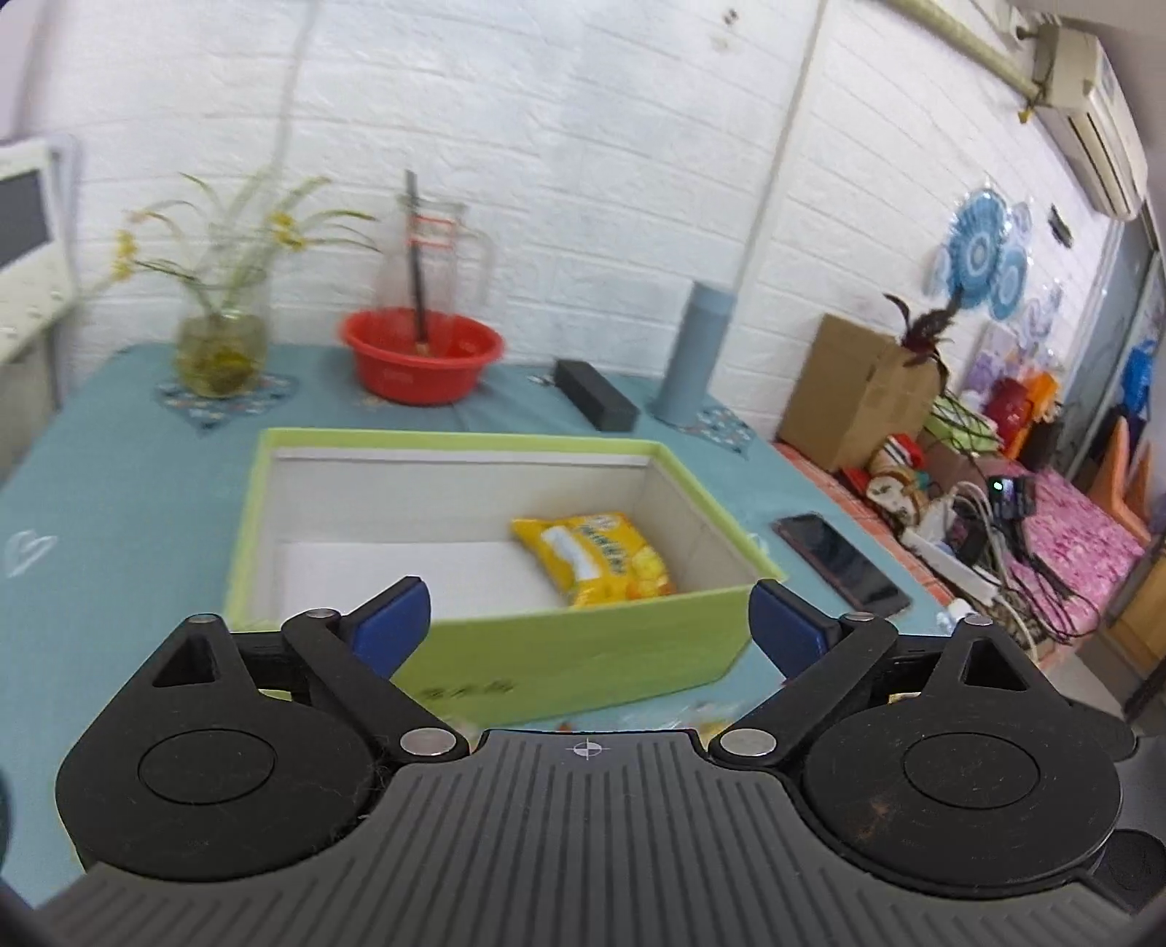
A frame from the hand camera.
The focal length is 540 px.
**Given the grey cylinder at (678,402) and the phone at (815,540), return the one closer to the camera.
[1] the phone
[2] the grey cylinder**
[1]

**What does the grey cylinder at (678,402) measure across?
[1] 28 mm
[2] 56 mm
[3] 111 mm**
[2]

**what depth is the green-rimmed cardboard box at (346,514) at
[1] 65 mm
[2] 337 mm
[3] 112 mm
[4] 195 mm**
[2]

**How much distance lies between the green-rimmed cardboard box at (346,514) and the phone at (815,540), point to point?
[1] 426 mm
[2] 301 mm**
[1]

